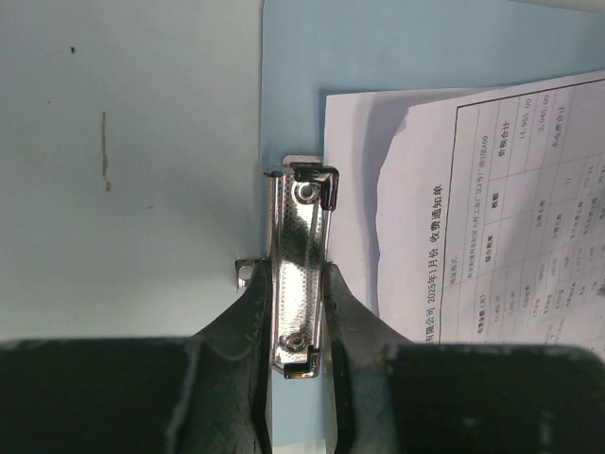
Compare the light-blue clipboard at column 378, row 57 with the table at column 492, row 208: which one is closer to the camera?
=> The closer one is the light-blue clipboard.
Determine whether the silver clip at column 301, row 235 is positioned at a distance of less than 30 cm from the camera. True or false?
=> True.
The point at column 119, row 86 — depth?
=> Looks like 10.9 cm.
